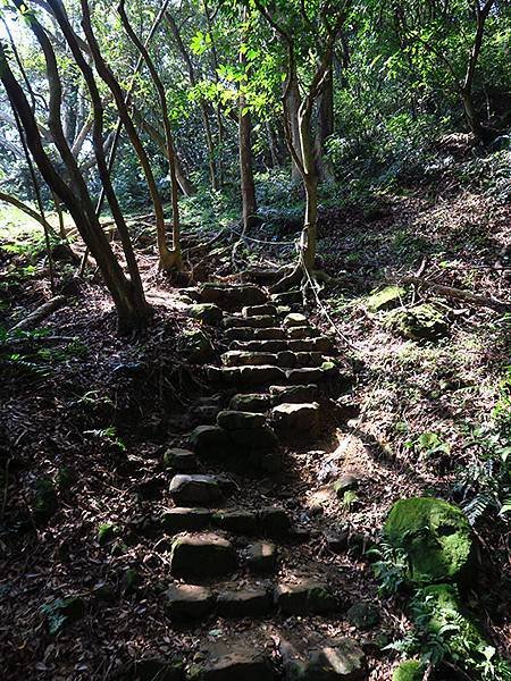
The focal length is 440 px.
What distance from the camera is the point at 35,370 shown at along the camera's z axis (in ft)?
14.0

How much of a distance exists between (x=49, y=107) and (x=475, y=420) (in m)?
6.78

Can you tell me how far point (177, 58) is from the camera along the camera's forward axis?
17.6m

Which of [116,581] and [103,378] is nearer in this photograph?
[116,581]

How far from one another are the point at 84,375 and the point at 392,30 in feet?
34.8

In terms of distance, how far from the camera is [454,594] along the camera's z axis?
8.98 ft

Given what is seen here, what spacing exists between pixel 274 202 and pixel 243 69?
5.34m

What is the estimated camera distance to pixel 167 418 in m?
4.48

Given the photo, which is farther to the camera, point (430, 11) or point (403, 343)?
point (430, 11)

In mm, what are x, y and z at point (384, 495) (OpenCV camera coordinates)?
(1097, 1319, 3779)

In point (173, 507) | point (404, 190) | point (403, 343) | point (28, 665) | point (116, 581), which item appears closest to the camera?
point (28, 665)

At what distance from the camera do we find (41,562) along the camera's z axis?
116 inches

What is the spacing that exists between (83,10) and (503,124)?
26.5 ft

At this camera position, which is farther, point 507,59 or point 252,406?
point 507,59

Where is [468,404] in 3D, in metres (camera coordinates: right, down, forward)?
(1.93, 0.58, 4.02)

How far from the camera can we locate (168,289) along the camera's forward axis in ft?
24.0

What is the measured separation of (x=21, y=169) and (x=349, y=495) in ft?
75.5

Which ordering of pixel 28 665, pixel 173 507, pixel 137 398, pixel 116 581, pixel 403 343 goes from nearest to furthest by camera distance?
pixel 28 665, pixel 116 581, pixel 173 507, pixel 137 398, pixel 403 343

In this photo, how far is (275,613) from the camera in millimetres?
2932

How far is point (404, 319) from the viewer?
5.46 meters

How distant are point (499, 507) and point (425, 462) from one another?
720mm

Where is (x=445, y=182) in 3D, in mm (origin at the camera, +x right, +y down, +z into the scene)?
(3748, -3122, 8750)

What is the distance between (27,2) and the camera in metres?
5.96
